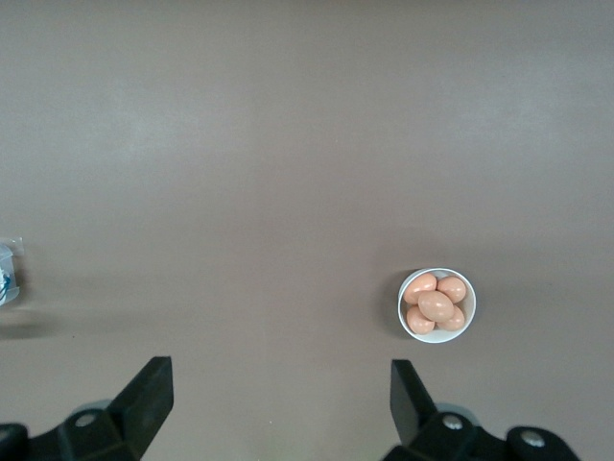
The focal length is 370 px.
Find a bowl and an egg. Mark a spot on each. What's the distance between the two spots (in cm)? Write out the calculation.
Bowl: at (437, 335), depth ≈ 56.9 cm
Egg: at (425, 282), depth ≈ 55.8 cm
Gap across the image ≈ 8.6 cm
Depth gap = 56.9 − 55.8 = 1.1 cm
Total distance = √(gap across the image² + depth gap²) = √(8.6² + 1.1²) = 8.7 cm
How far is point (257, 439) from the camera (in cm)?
64.2
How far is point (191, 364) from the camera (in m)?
0.619
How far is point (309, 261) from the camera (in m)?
0.592
